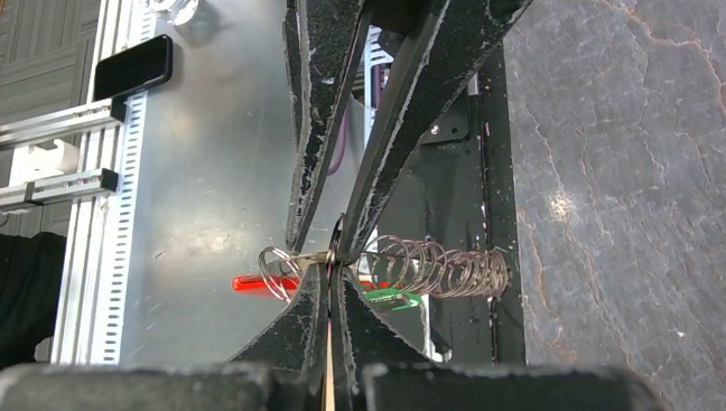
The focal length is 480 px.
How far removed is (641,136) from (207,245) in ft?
1.60

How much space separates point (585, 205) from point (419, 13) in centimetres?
39.9

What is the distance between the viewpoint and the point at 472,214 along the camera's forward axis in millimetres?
498

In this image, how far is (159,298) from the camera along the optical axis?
0.60m

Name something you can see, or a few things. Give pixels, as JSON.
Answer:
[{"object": "keyring", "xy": [280, 270]}, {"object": "stretched wire coil", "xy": [440, 268]}]

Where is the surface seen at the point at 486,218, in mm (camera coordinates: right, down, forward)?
(124, 14, 495)

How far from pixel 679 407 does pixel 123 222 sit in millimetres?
662

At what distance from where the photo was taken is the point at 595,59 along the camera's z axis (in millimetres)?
497

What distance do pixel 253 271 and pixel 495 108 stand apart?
33.0 cm

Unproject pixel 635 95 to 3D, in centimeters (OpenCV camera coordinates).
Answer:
(26.0, -10.5, 47.6)

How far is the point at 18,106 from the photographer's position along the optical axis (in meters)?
2.10

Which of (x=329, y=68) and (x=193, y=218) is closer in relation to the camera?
(x=329, y=68)

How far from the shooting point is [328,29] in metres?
0.11

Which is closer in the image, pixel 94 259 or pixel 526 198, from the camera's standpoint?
pixel 526 198

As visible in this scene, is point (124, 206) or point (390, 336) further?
point (124, 206)

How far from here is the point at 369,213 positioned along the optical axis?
12.9 cm

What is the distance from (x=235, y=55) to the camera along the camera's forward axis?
0.66 m

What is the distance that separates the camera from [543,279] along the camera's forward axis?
46.3cm
